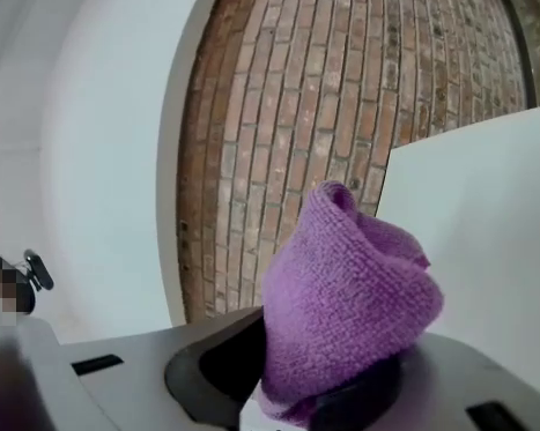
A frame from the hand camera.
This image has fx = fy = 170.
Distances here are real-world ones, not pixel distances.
* **distance from the spot at (x=161, y=281) to the spot at (x=135, y=202):** 11.7 inches.
* **cloth (x, y):** (x=349, y=292)
* **depth difference (the spot at (x=209, y=280) farther than the spot at (x=409, y=131)):** 11.8 inches.
